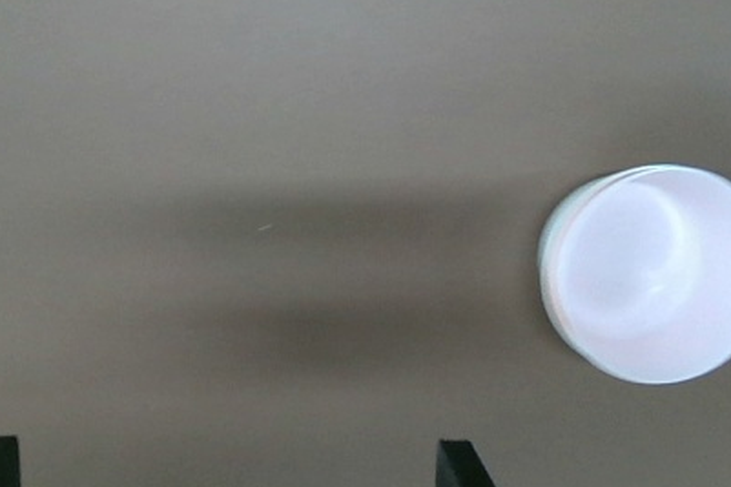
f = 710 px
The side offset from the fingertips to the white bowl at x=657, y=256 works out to 238 mm right.
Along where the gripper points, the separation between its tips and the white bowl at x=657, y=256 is 257 mm.
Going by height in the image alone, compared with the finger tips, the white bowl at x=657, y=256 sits higher.
